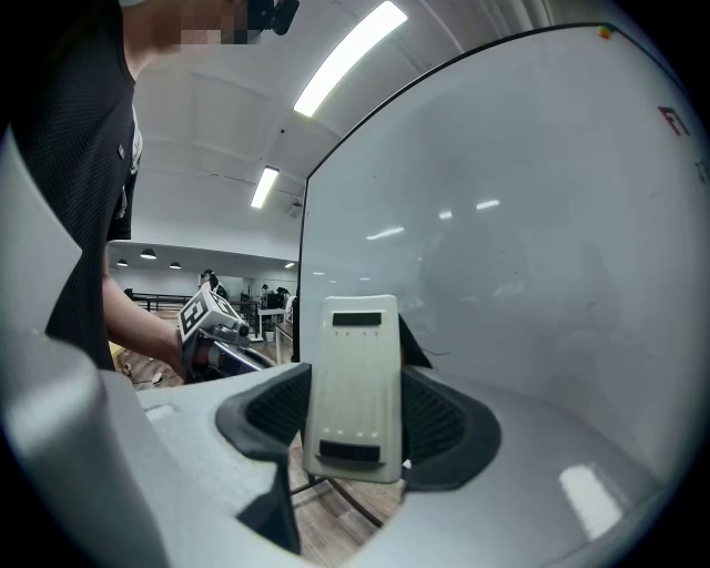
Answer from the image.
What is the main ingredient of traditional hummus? Chickpeas
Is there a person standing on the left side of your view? Yes, someone in a dark top is standing on the left.
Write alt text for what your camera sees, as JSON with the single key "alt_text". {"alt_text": "Fisheye view of a gripper holding a pale rectangular object with two dark strips in front of a large whiteboard, with a person at the left holding another device."}
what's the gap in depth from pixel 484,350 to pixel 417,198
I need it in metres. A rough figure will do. about 0.1 meters
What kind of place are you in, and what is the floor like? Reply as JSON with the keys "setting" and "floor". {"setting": "large indoor room with a white ceiling and bright strip lights", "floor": "wood-look planks"}
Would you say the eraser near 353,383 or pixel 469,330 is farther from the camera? pixel 469,330
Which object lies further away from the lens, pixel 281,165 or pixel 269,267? pixel 269,267
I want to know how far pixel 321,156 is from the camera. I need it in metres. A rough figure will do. about 2.7 meters
